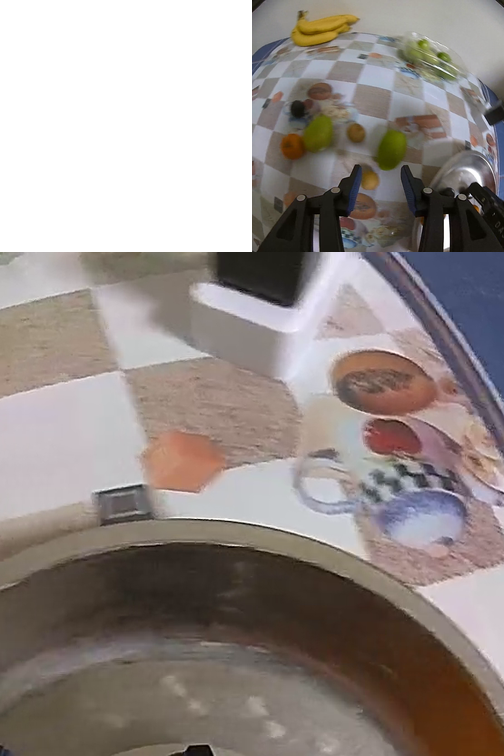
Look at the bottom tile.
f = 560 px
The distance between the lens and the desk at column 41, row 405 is 214 mm.
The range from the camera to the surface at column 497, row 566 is 207 mm.
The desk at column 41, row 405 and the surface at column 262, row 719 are 148 mm apart.
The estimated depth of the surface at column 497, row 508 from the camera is 221 mm.
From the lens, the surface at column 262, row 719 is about 164 mm away.
